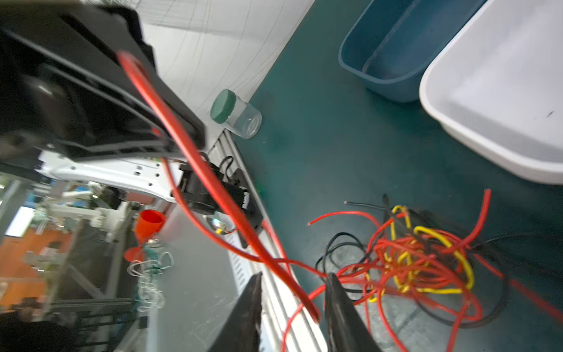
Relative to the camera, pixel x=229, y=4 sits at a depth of 21.6 in.
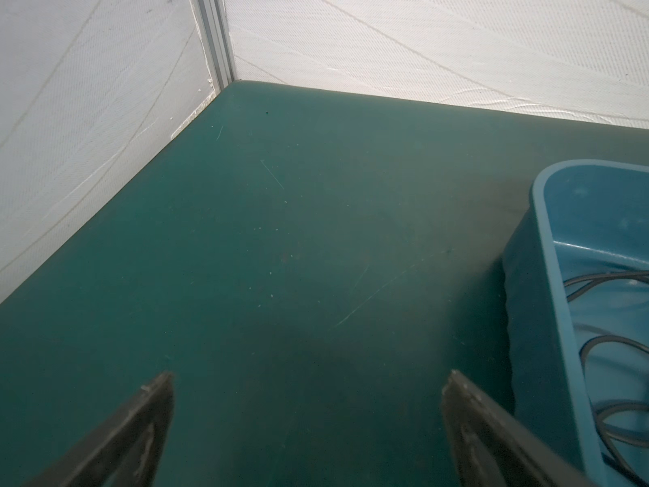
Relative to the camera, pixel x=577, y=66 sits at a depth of 12.6 in.
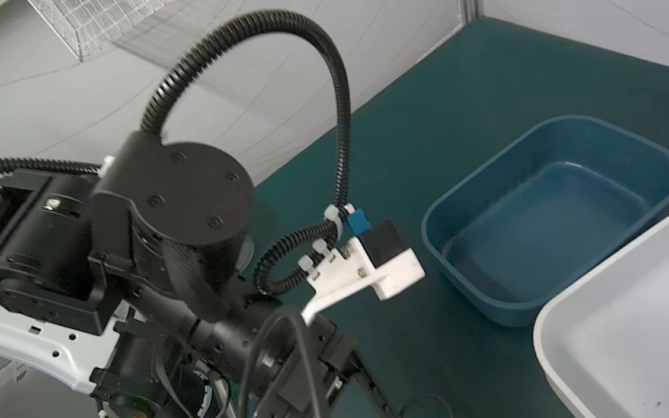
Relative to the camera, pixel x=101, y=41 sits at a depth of 21.5 in.
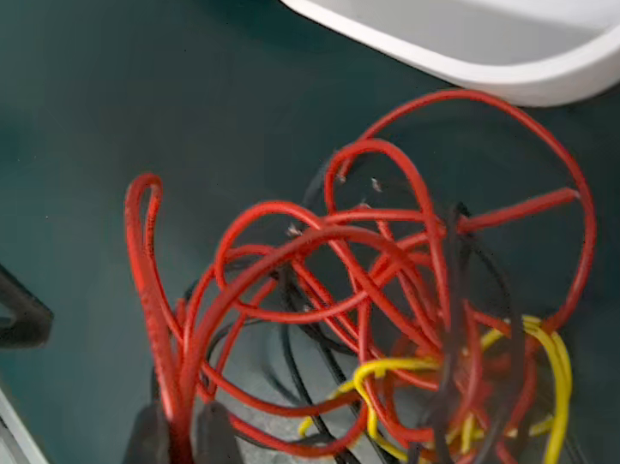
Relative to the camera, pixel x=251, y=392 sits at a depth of 11.8 in.
